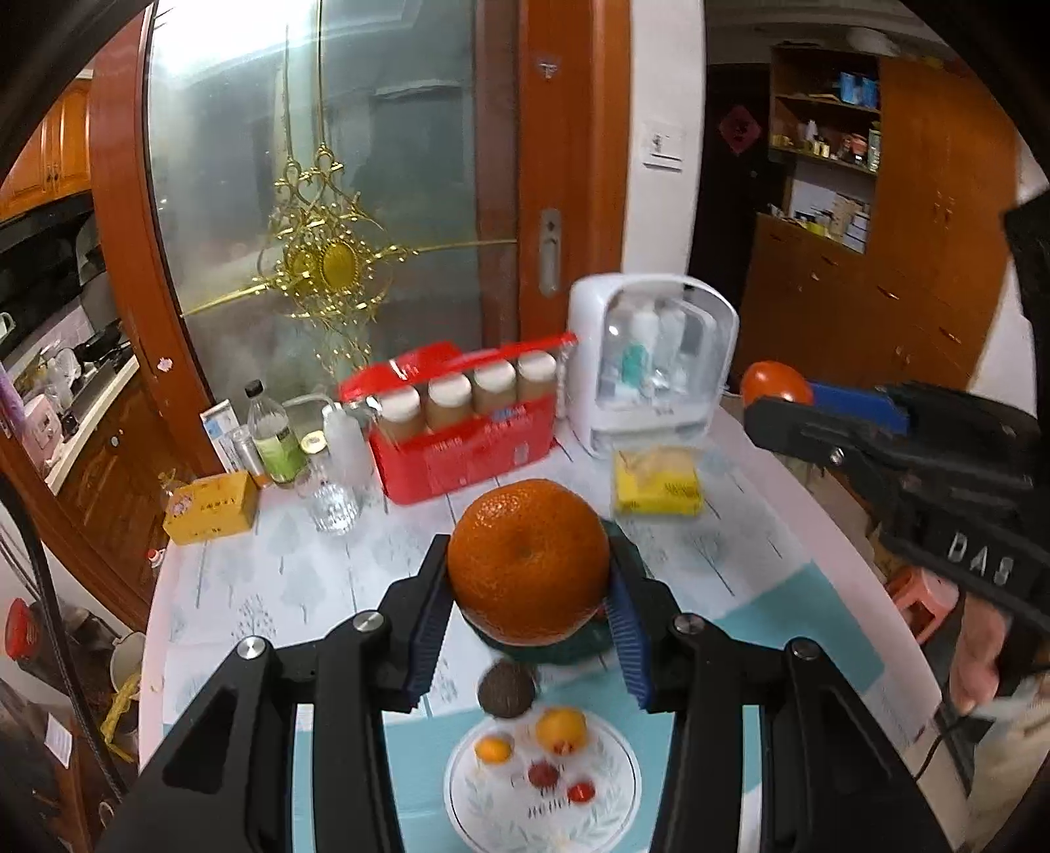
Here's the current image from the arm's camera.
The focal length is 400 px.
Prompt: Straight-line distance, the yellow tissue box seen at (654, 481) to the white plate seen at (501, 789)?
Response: 0.450 metres.

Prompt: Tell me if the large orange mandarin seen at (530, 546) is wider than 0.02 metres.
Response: Yes.

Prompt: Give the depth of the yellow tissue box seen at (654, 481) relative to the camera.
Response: 0.560 metres.

